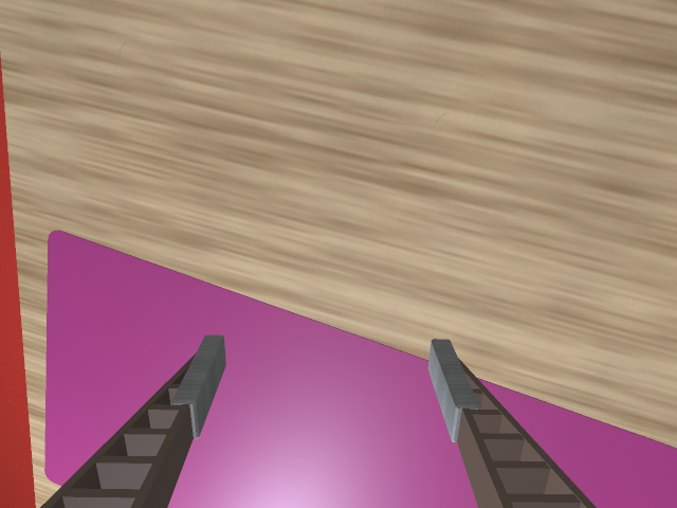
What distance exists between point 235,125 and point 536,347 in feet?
0.587

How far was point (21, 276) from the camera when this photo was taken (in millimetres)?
272

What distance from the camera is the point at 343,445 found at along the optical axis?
0.861ft

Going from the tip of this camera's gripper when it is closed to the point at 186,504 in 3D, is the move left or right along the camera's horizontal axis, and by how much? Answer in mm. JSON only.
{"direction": "left", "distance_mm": 101}

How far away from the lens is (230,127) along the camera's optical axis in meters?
0.213

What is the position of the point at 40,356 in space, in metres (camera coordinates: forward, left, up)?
(0.291, 0.192, -0.066)

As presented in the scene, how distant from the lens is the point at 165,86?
213 millimetres

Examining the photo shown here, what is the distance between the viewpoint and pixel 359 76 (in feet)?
0.635

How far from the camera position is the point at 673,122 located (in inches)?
6.90

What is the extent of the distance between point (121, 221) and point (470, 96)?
0.187m

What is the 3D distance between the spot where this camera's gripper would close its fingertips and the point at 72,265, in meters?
0.201

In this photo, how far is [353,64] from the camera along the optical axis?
192 millimetres

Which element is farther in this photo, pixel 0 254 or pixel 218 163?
pixel 0 254

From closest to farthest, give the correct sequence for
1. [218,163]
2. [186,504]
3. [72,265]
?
[218,163], [72,265], [186,504]

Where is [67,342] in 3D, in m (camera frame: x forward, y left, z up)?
(0.281, 0.169, -0.055)

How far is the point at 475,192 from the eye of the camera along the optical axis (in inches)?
7.86

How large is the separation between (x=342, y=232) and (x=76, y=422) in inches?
9.17

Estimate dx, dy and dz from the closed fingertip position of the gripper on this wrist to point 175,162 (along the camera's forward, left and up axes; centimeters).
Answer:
(9.8, 7.8, 7.3)

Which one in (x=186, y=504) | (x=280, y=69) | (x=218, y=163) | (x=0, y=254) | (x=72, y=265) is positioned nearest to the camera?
(x=280, y=69)

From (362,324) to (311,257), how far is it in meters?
0.044

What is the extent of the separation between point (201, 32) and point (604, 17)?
6.45 inches

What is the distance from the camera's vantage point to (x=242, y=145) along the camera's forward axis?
0.215 m

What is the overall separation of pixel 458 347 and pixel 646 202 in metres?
0.104

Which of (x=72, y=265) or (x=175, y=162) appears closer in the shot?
(x=175, y=162)

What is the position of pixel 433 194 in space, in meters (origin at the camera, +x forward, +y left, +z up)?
(0.204, -0.043, 0.027)
